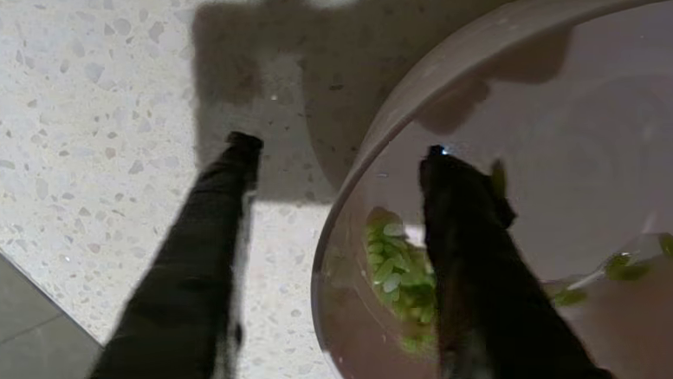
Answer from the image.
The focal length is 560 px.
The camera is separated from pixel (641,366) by 0.166 meters.
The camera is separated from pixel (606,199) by 0.170 meters.
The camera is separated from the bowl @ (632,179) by 0.166 meters.
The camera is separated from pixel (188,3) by 0.125 meters.
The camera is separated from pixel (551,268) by 0.183 meters.
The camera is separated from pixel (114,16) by 0.126 meters.
